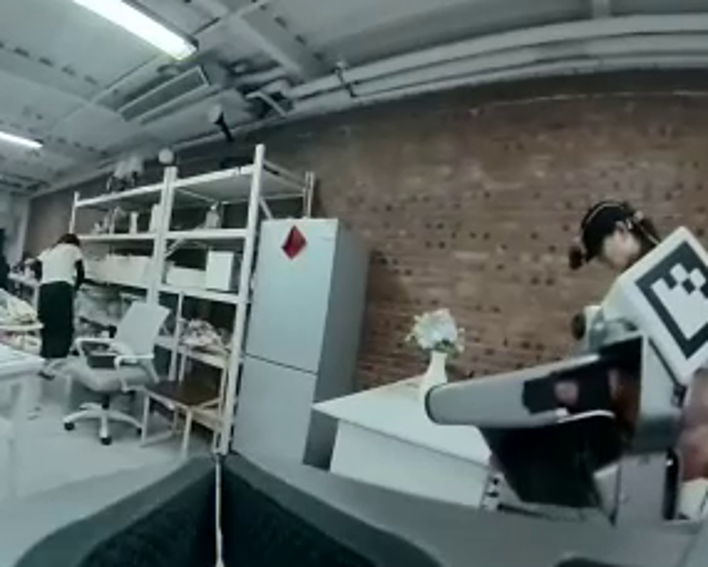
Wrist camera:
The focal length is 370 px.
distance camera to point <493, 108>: 2.37 m
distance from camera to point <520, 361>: 2.22 m
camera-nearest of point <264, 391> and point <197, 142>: point <264, 391>
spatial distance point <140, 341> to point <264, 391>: 0.92 m
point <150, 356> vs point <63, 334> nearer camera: point <150, 356>
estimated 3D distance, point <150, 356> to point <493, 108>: 2.73 m
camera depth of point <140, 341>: 2.21 m
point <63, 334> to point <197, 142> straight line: 2.34 m
